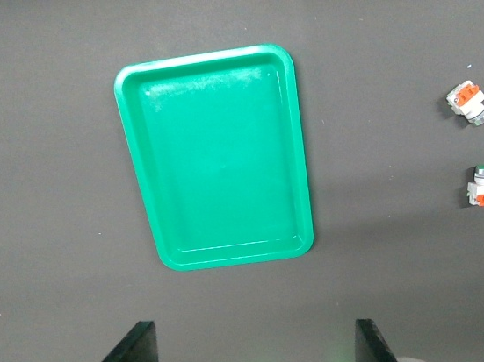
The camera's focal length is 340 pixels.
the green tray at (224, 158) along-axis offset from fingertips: 401mm
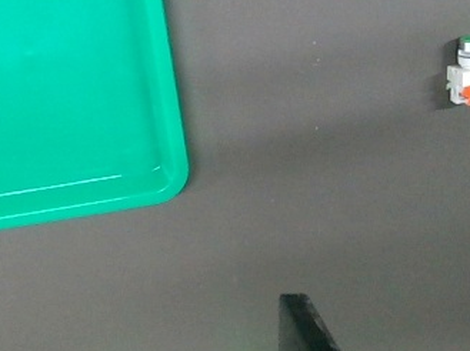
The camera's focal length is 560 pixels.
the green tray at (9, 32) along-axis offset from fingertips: 368mm
